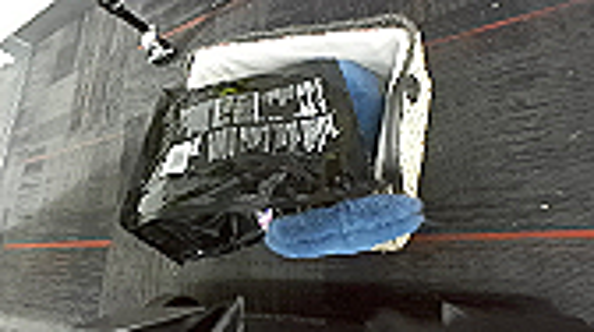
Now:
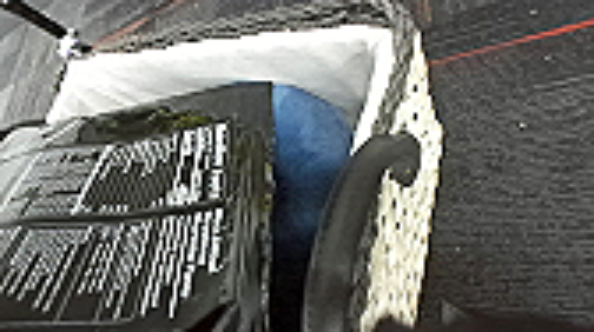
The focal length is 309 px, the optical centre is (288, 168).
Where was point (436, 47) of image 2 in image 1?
[427, 35]
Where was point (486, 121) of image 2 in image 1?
[455, 78]
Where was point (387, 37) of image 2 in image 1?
[403, 34]
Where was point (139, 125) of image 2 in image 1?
[267, 83]
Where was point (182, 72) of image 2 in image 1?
[281, 54]
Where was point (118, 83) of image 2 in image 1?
[231, 62]
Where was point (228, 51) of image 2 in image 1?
[316, 41]
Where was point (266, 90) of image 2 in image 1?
[335, 62]
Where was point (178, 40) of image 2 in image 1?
[286, 36]
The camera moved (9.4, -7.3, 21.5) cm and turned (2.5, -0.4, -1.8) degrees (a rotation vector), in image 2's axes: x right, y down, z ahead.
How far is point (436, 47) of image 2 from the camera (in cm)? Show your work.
Match in image 1: (427, 35)
Lens distortion: small
Corrected for the turn = (427, 35) rotated by (-2.5, 0.4, 1.8) degrees = (431, 55)
Parallax in y = 55 - 47 = 8 px, too small to triangulate
Depth: about 32.4 cm
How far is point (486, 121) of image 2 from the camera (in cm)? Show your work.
Match in image 1: (455, 78)
Lens distortion: small
Corrected for the turn = (455, 78) rotated by (-2.5, 0.4, 1.8) degrees = (458, 97)
Parallax in x = 458 - 486 = -28 px
Pixels from centre = 458 - 288 = 170 px
Depth = (focal length * move right - pixels from centre * move ahead) / parallax = (309 * 9.4 - 170 * 21.5) / (-28) = (2904.6 - 3655) / (-28) = -750.4 / (-28) = 26.8 cm
